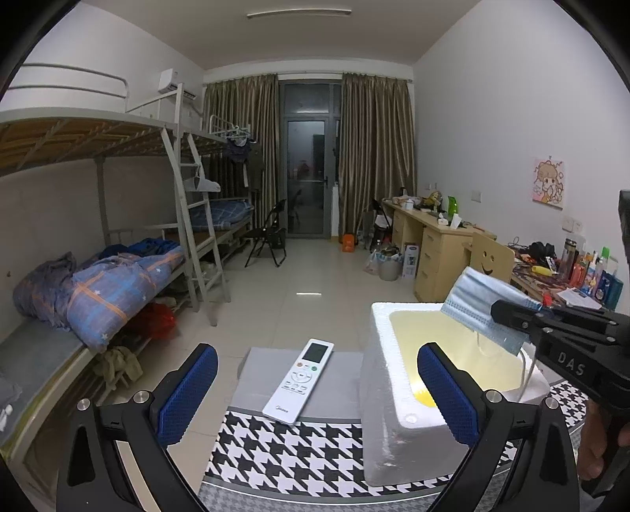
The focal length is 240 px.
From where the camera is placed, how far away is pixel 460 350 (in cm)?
29.4

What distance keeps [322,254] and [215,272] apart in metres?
1.611

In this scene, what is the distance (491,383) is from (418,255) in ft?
7.916

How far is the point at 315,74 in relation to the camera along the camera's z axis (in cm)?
283.9

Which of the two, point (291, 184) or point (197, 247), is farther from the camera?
point (291, 184)

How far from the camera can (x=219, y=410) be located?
102.9 centimetres

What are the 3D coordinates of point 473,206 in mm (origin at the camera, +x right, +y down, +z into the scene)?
(1520, -654, 1942)

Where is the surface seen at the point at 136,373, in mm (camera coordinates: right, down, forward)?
(-1096, 601, 1079)

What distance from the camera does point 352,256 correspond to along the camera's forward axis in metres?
3.227

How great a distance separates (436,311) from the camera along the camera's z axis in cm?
28.1

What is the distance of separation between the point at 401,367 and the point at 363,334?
5.133ft

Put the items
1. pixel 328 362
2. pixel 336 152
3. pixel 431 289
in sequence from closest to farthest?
pixel 328 362
pixel 431 289
pixel 336 152

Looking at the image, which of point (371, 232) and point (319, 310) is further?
point (371, 232)

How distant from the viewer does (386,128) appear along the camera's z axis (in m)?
3.100

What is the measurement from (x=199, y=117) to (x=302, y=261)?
2947mm

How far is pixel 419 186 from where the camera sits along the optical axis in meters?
3.248

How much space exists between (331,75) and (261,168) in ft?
6.295

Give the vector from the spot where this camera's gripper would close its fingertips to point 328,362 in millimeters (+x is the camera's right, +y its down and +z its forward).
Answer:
(21, 124, 287)

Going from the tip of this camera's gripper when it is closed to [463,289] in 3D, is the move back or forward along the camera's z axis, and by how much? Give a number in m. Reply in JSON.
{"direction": "forward", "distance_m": 0.061}

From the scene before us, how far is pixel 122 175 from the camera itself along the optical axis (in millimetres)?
1726

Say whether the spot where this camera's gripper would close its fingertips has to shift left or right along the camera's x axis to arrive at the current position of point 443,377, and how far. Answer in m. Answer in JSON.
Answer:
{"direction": "right", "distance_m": 0.051}

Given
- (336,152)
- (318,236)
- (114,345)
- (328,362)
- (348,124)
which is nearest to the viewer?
(328,362)

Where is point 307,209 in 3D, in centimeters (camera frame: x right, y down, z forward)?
(-15.4, -104.2, 383.2)

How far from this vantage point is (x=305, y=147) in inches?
135.45

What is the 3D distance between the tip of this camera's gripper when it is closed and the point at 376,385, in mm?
145

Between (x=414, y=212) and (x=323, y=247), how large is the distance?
5.023ft

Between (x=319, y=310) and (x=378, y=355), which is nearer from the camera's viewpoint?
(x=378, y=355)
